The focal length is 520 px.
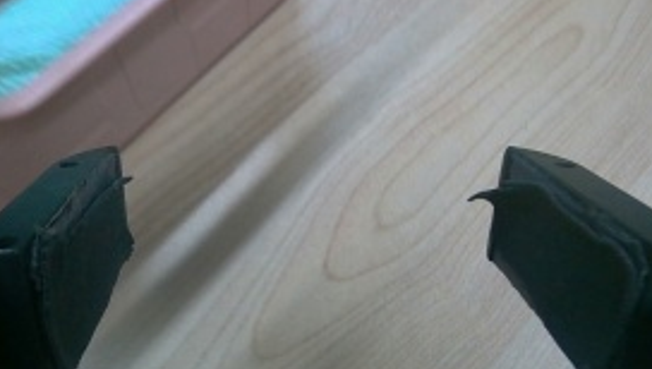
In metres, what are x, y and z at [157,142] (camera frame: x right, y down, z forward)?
(-0.056, -0.014, 0.168)

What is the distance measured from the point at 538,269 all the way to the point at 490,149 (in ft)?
0.272

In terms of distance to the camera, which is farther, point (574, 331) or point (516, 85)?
point (516, 85)

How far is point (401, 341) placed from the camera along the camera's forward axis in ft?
0.480

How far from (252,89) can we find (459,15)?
8.1cm

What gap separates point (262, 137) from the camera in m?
0.171

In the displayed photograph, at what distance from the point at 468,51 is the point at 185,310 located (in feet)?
0.424

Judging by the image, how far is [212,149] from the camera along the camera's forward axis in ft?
0.550

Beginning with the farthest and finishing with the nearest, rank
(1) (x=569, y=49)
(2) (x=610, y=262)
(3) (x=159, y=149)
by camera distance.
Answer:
(1) (x=569, y=49) > (3) (x=159, y=149) > (2) (x=610, y=262)

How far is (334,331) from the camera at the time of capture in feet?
0.480

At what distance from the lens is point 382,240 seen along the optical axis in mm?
158

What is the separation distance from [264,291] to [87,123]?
0.069m

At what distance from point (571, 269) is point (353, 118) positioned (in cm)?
10.0

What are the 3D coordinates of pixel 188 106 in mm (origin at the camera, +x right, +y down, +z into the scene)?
(-47, -27, 174)

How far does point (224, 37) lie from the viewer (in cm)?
17.2

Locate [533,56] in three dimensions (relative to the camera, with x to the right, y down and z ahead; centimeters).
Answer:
(7.1, -4.5, 18.9)

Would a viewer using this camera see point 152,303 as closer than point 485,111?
Yes

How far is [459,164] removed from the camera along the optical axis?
0.170 meters

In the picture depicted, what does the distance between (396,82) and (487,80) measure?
0.101ft

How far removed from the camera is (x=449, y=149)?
0.564 feet

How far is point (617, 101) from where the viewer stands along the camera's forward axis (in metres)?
0.183

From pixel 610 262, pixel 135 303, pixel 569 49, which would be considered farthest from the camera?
pixel 569 49

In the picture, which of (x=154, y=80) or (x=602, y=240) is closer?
(x=602, y=240)
